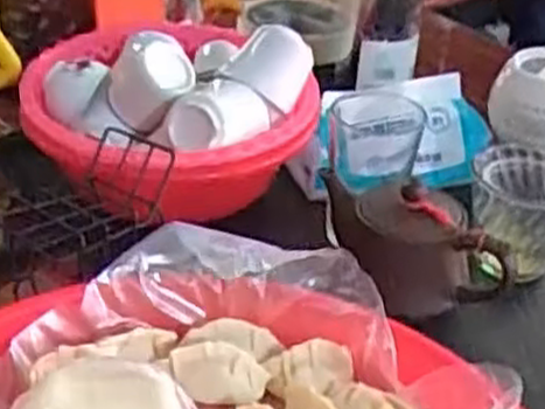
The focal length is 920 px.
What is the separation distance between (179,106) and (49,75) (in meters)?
0.149

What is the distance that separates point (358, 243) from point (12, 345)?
0.237m

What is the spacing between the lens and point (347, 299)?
54.7 cm

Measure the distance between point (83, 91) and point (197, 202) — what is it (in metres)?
0.153

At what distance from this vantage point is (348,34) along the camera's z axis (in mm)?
929

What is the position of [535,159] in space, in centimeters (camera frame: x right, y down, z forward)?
(19.4, -3.3, 70.4)

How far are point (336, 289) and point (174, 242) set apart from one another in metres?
0.101

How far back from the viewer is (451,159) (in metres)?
0.793

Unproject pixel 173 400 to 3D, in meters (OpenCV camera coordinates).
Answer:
(-0.046, 0.090, 0.419)

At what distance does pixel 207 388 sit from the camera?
0.526m

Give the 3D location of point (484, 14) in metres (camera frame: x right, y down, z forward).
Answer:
(0.489, -0.437, 2.197)

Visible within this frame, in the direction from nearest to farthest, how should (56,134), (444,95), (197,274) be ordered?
1. (197,274)
2. (56,134)
3. (444,95)

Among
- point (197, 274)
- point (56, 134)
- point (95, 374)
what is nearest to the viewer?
point (95, 374)

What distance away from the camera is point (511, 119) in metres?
0.812

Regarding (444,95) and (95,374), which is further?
(444,95)

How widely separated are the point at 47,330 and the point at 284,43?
0.944 feet

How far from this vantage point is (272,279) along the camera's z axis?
1.825ft

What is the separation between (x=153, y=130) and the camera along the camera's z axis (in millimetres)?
692

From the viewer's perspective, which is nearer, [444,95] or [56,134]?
[56,134]

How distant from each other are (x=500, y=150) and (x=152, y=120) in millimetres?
258

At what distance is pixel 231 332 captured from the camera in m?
0.537

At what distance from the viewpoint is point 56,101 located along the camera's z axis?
756 millimetres
